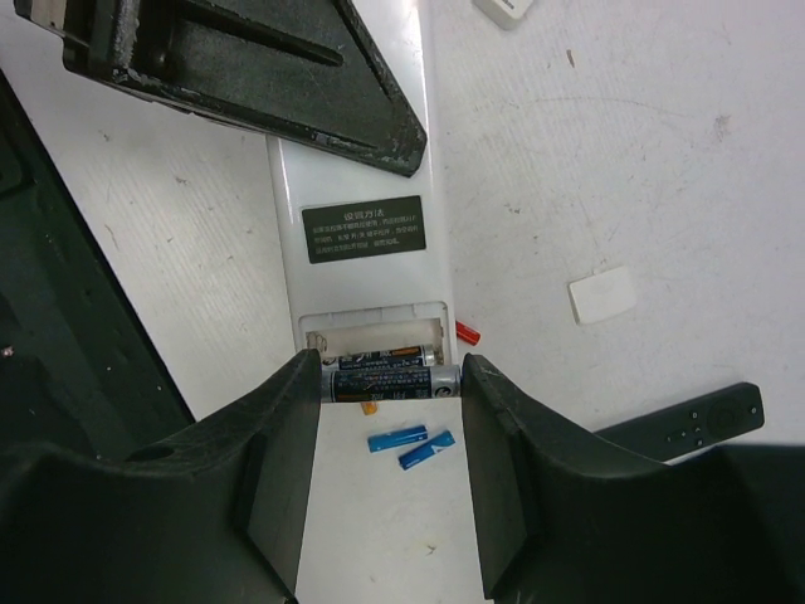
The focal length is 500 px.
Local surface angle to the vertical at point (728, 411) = 88°
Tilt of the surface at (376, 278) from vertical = 82°
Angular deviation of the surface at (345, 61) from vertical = 80°
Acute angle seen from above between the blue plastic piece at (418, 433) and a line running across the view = 9°
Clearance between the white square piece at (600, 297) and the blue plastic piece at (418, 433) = 14 cm
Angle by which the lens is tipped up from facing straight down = 11°
